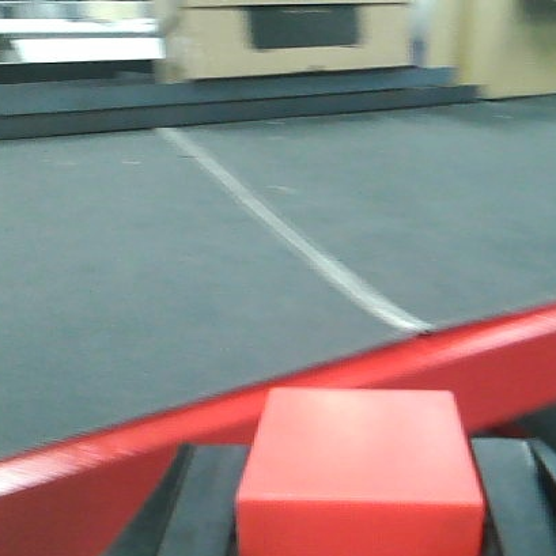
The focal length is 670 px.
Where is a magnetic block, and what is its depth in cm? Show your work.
Position in the image: (358, 510)
Endpoints: (237, 520), (483, 520)
Apparent size = 483 - 237 = 246 px
Real size ≈ 3.3 cm
Depth = focal length · real size / apparent size = 670 · 3.3 / 246 = 9.0 cm
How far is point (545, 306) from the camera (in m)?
0.688
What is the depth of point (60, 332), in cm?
62.1
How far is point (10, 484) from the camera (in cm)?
44.3
